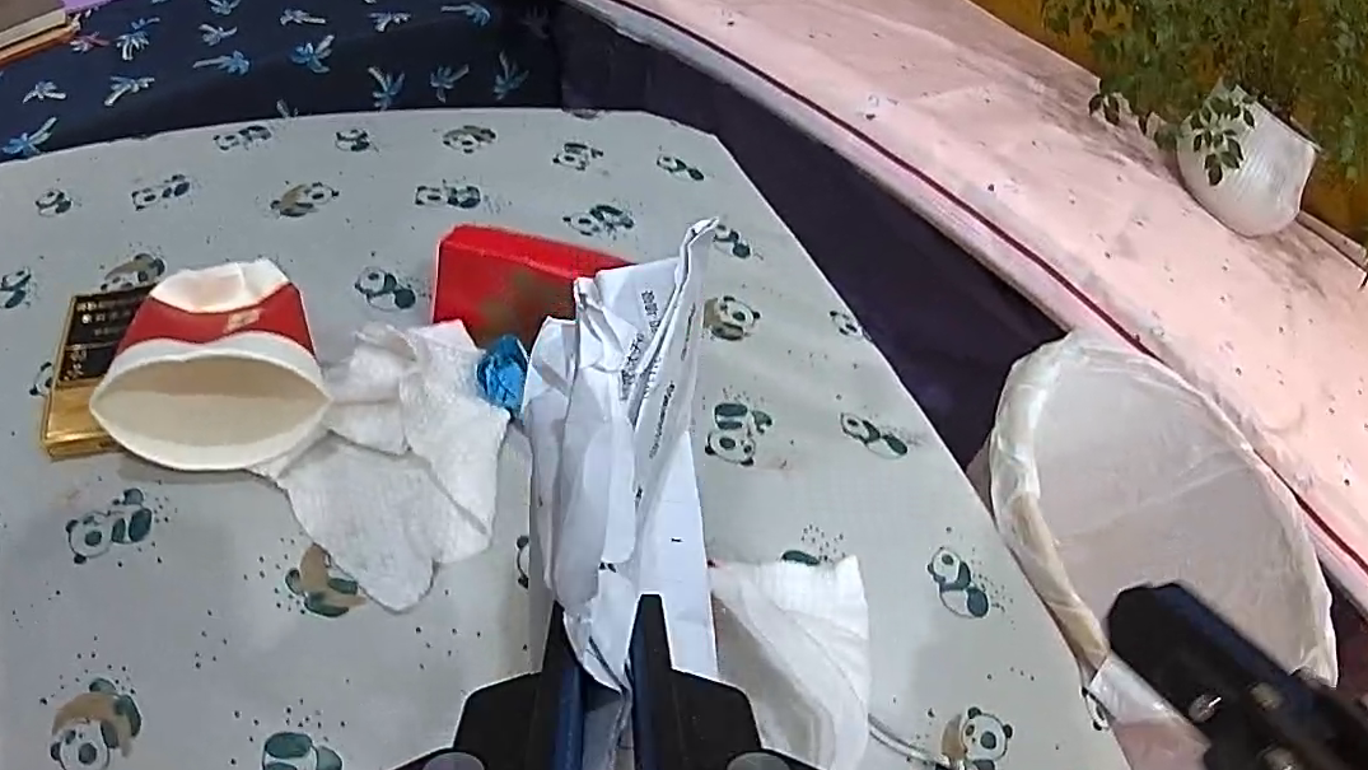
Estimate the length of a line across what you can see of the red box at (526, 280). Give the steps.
Real span ≈ 4.0 cm
Edges: (515, 334), (535, 236)
Apparent span = √((535 - 515)² + (334 - 236)²) = 100 px
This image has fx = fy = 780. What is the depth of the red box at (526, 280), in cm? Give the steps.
Depth = focal length × real span / apparent span = 780 × 4.0 / 100 = 31.2 cm
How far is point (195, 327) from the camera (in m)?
0.265
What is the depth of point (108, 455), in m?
0.259
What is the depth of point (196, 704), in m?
0.207
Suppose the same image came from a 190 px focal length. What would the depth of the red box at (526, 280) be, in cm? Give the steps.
Depth = focal length × real span / apparent span = 190 × 4.0 / 100 = 7.6 cm
